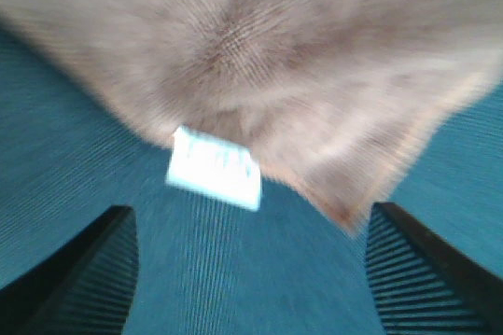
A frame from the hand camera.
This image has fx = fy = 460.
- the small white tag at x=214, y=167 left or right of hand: left
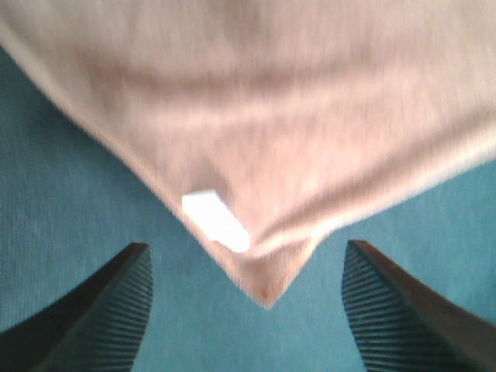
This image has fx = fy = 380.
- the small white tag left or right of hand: left
